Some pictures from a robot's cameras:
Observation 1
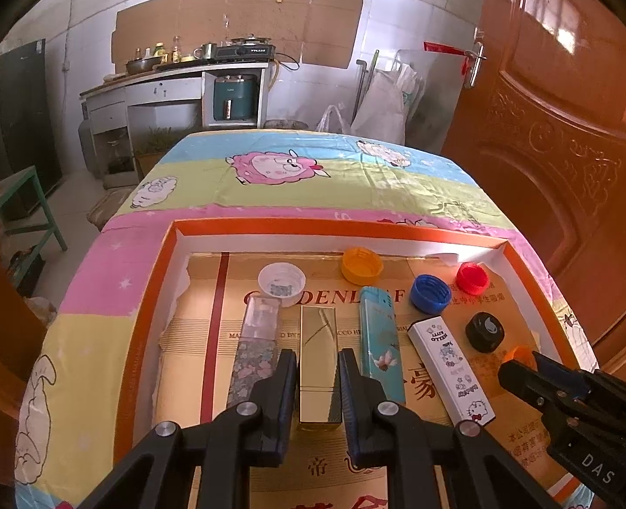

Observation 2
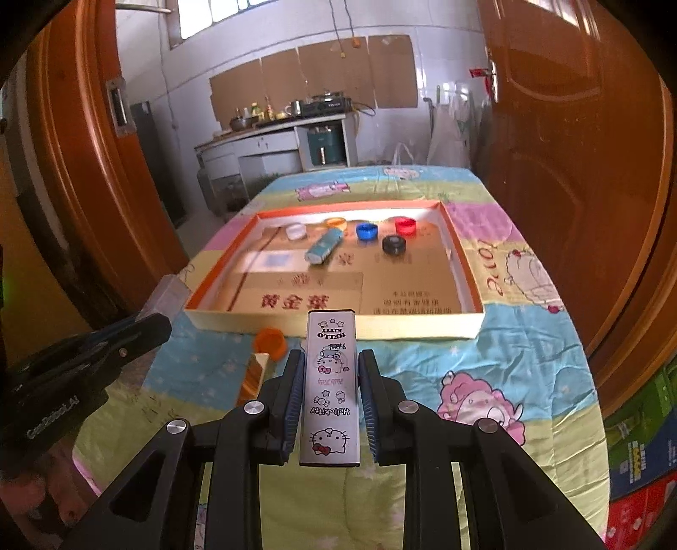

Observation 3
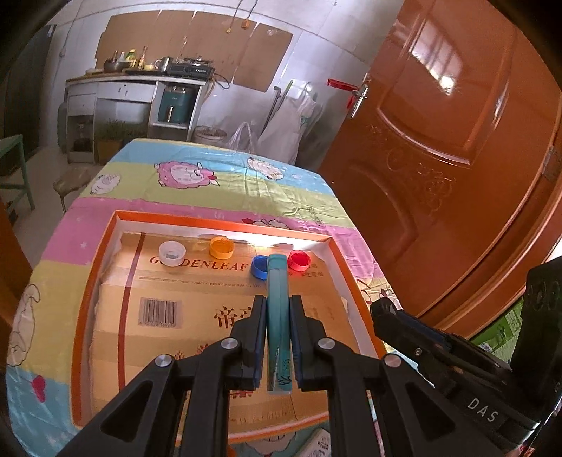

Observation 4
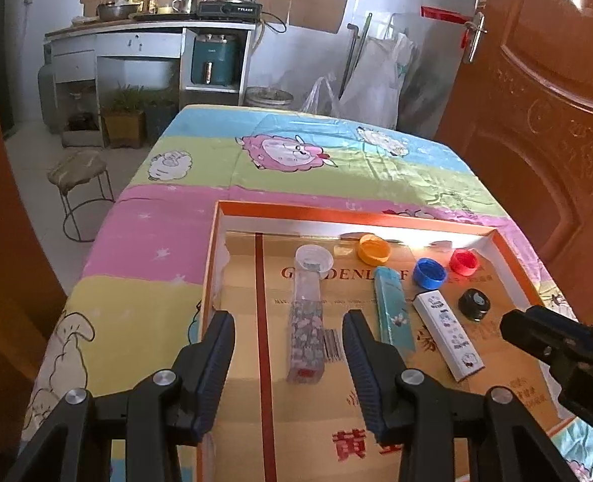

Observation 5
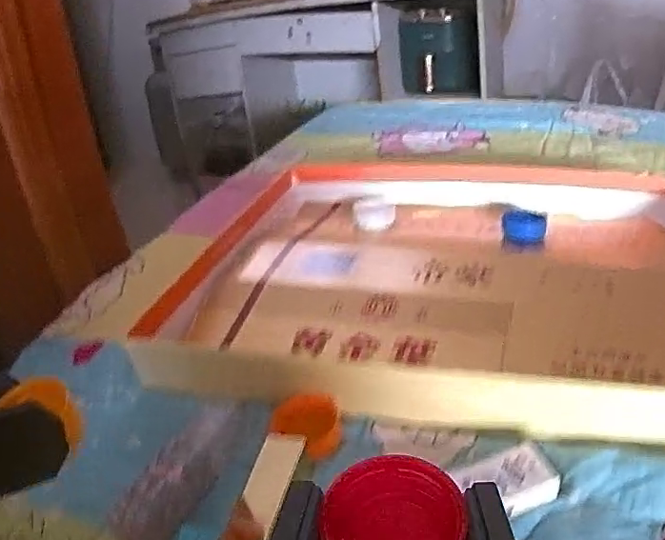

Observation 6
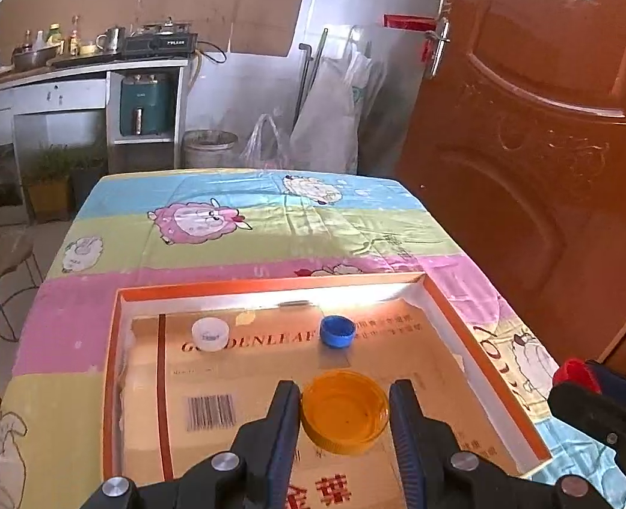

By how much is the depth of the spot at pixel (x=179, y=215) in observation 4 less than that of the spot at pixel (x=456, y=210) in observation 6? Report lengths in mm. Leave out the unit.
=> 607
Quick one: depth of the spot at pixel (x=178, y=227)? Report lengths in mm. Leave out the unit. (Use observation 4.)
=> 258
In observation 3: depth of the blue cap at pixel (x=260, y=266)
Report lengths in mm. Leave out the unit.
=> 247
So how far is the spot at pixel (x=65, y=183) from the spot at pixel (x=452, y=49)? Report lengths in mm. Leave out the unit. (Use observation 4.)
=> 1814
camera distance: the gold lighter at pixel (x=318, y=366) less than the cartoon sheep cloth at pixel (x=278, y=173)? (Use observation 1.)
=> yes
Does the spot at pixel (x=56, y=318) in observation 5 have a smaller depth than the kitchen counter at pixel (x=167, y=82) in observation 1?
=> yes
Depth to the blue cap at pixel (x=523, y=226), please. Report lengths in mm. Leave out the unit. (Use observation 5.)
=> 360
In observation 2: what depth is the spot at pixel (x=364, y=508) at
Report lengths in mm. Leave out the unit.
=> 125
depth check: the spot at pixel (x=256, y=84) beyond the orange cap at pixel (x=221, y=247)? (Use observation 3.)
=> yes
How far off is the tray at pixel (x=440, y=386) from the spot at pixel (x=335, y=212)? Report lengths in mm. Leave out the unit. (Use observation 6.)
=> 307
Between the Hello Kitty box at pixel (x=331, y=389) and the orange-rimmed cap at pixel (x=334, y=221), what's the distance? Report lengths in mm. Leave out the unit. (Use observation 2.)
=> 319
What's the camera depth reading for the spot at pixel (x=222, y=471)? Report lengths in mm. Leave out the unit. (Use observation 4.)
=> 126
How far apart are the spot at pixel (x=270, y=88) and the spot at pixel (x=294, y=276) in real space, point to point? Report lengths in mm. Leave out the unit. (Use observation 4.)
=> 1918
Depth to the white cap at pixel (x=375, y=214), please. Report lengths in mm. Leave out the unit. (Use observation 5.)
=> 410
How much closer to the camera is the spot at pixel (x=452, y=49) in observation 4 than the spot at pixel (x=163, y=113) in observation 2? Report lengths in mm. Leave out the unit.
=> 665
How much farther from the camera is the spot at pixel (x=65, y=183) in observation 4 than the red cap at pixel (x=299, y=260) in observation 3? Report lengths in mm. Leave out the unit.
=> 561
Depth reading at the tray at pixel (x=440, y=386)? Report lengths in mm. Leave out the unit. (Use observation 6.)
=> 283
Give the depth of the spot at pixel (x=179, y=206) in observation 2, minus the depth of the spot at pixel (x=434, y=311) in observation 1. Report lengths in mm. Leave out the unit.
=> 2288
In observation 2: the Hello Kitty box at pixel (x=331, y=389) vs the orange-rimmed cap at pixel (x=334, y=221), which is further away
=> orange-rimmed cap
